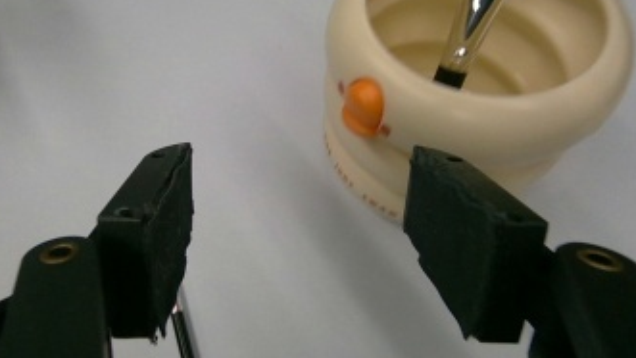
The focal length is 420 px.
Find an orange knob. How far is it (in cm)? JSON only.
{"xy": [364, 106], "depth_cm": 13.9}
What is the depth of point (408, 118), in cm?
13.3
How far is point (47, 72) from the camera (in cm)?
29.1
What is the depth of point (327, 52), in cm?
15.9
